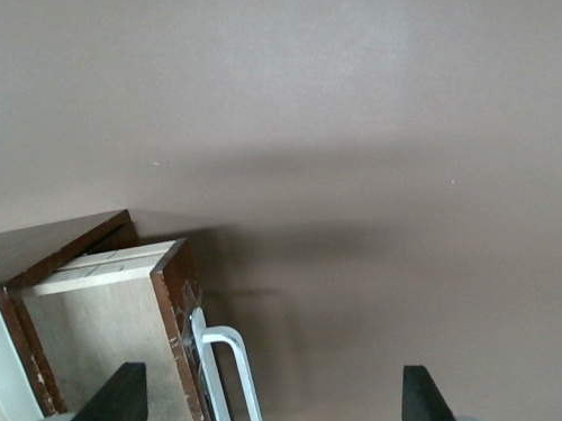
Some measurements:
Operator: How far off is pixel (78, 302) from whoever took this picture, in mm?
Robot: 348
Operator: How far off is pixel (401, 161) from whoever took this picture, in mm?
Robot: 472
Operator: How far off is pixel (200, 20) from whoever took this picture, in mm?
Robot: 447
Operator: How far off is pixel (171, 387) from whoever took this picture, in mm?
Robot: 359
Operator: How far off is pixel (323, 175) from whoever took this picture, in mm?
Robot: 483
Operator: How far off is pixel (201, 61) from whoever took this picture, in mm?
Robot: 458
